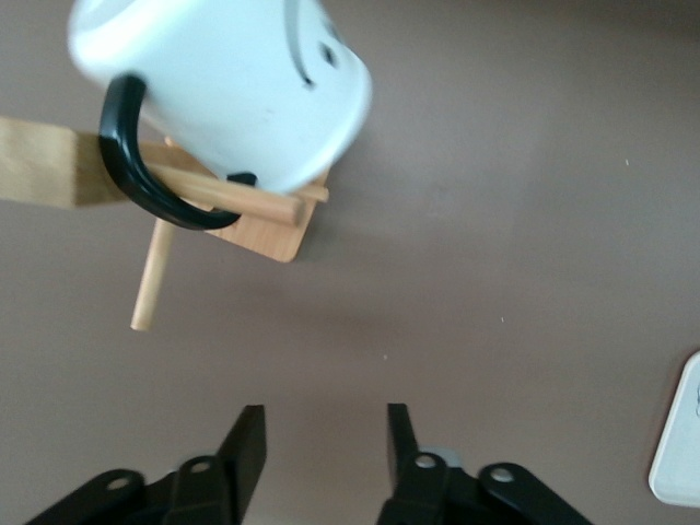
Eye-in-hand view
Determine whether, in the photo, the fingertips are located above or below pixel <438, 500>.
In the photo, the fingertips are above pixel <438, 500>.
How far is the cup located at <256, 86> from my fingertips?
Something like 12.8 cm.
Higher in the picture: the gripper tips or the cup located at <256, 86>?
In the picture, the cup located at <256, 86> appears higher than the gripper tips.
